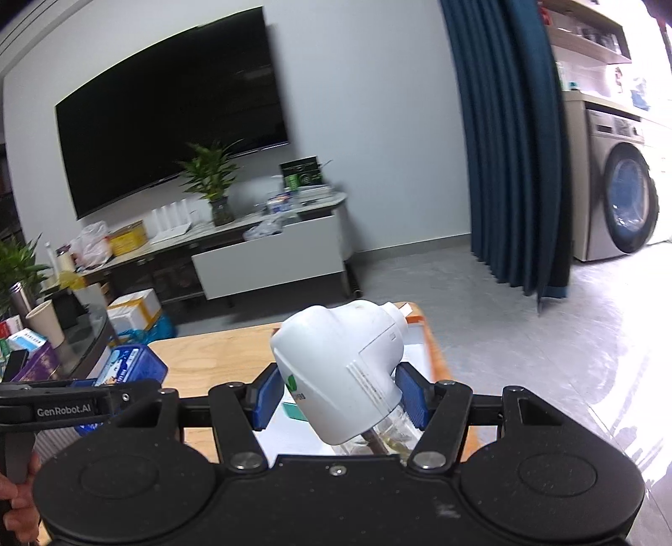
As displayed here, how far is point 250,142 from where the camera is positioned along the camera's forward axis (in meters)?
1.358

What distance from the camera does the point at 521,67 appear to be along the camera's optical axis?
75.7 centimetres

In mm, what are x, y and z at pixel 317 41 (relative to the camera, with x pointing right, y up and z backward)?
(-103, 1273, -1185)

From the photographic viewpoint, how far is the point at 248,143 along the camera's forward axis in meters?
1.357

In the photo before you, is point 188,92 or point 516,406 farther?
point 188,92

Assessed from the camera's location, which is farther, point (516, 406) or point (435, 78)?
point (435, 78)

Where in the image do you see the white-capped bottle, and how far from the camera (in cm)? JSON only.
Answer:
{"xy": [340, 374], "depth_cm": 11.4}

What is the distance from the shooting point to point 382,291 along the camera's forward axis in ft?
4.757

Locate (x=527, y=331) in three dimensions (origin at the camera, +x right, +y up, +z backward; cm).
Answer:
(68.3, -13.0, -97.7)

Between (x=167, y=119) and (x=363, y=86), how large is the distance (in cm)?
101.2

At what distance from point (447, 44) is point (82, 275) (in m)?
2.266

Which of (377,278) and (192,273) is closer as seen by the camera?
(192,273)

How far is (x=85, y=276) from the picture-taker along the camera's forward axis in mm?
1234

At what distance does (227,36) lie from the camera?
108.0 cm

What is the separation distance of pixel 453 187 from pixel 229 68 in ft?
4.416

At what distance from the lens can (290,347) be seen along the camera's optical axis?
0.384 ft

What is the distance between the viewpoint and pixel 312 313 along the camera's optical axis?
0.394ft

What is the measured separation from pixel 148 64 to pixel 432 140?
5.239ft
